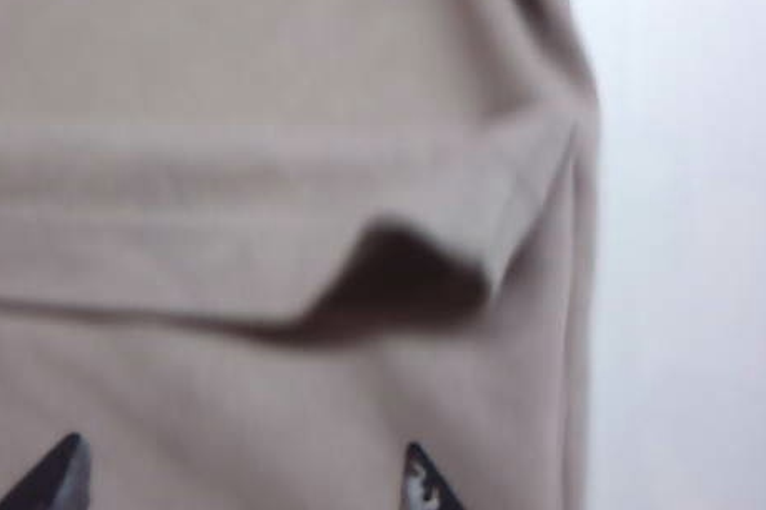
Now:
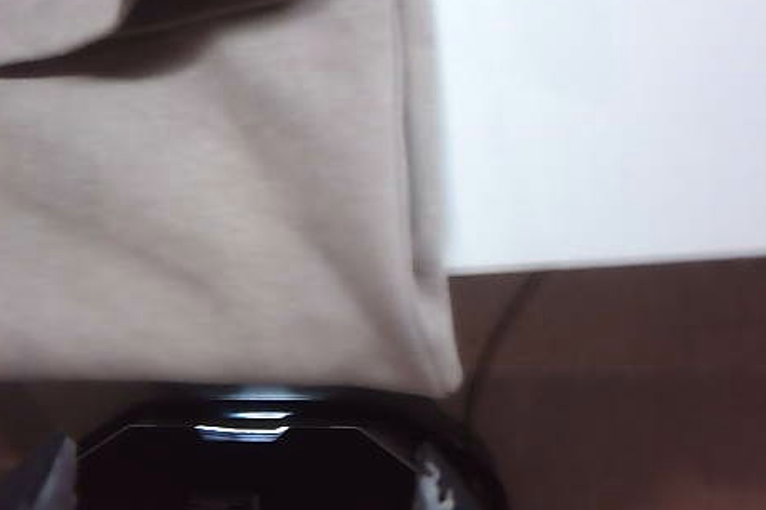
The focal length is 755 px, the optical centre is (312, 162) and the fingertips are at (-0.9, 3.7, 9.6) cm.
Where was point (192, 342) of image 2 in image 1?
out of view
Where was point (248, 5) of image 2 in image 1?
[419, 316]
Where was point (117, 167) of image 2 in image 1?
[262, 437]
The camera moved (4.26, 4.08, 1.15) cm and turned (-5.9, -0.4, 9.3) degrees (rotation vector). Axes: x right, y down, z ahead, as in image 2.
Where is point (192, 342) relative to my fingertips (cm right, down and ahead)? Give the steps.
Match in image 1: out of view, so can't triangulate
Estimated depth ≈ 15.4 cm
Right of the camera = (x - centre x) × depth / focal length = (192 - 312) × 15.4 / 755 = -2.4 cm
Down from the camera = (y - centre y) × depth / focal length = (342 - 162) × 15.4 / 755 = 3.7 cm
From the fingertips = (right, down, depth) - fingertips = (-2.4, 3.7, 15.4) - (-0.9, 3.7, 9.6) = (-1.5, 0.0, 5.8) cm
Would closing now pinch that exact spot? no
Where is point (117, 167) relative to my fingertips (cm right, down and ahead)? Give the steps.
Match in image 1: (262, 437)
Lens distortion: small
Corrected for the turn = (262, 437) rotated by (5.9, 0.4, -9.3) degrees = (306, 356)
Parallax in x = 306 - 117 = 189 px
Pixels from centre = 306 - 312 = -6 px
Depth = (focal length × move right - pixels from centre × move ahead) / parallax = (755 × 4.26 - (-6) × 1.15) / 189 = (3216.3 - (-6.9)) / 189 = 3223.2 / 189 = 17.1 cm
Right of the camera = (x - centre x) × depth / focal length = (117 - 312) × 17.1 / 755 = -4.4 cm
Down from the camera = (y - centre y) × depth / focal length = (167 - 162) × 17.1 / 755 = 0.1 cm
From the fingertips = (right, down, depth) - fingertips = (-4.4, 0.1, 17.1) - (-0.9, 3.7, 9.6) = (-3.5, -3.6, 7.5) cm
Would closing now pinch that exact spot? no
